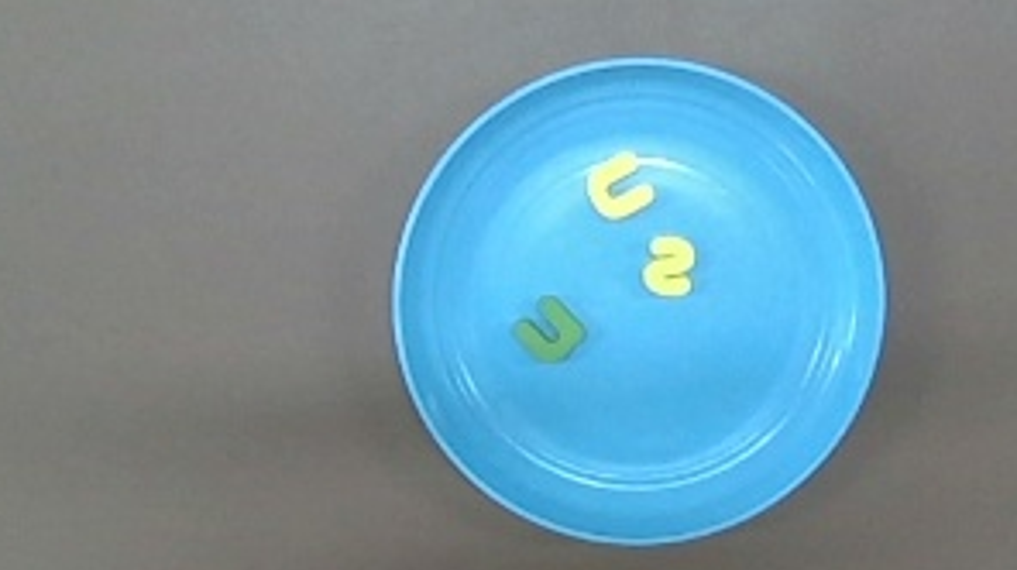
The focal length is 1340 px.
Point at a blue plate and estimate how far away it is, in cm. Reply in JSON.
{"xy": [637, 259], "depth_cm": 54.7}
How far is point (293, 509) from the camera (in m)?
0.578
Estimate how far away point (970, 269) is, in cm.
55.5
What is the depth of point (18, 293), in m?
0.559
